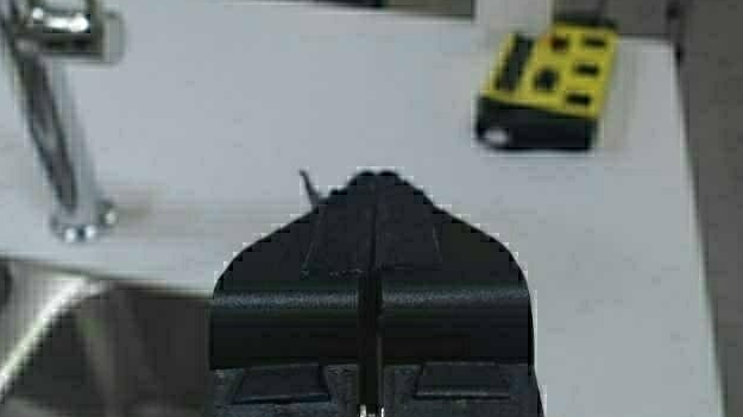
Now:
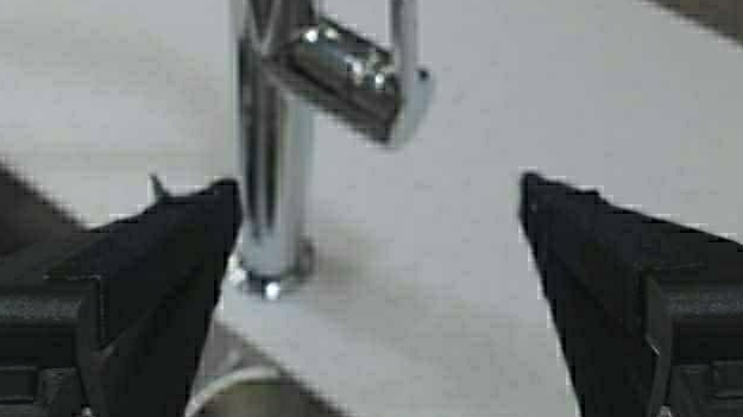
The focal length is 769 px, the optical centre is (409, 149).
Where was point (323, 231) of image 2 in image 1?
[117, 194]
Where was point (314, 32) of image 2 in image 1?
[40, 10]
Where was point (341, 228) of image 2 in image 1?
[130, 189]
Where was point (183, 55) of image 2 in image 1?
out of view
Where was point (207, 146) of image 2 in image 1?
[16, 175]
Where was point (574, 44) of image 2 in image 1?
[277, 43]
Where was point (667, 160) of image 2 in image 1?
[355, 87]
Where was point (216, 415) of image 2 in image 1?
[72, 332]
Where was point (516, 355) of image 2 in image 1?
[270, 217]
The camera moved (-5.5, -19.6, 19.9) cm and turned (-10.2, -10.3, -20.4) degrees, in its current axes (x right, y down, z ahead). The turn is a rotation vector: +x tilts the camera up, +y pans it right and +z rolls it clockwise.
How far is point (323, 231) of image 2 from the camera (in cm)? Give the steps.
In image 1: (117, 194)
Lens distortion: small
Without the rotation = (117, 194) rotated by (10.2, 10.3, 20.4) degrees = (287, -17)
Disparity in y = -17 - 231 = -248 px
Pixels from centre = -17 - 149 = -166 px
Depth = (focal length × move down - pixels from centre × move ahead) / disparity = (769 × (-19.6) - (-166) × 19.9) / (-248) = (-15072.4 - (-3303.4)) / (-248) = -11769 / (-248) = 47.5 cm
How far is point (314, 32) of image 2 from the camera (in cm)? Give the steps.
In image 1: (40, 10)
Lens distortion: small
Without the rotation = (40, 10) rotated by (10.2, 10.3, 20.4) degrees = (273, -221)
Disparity in y = -221 - 32 = -253 px
Pixels from centre = -221 - 149 = -370 px
Depth = (focal length × move down - pixels from centre × move ahead) / disparity = (769 × (-19.6) - (-370) × 19.9) / (-253) = (-15072.4 - (-7363)) / (-253) = -7709.4 / (-253) = 30.5 cm
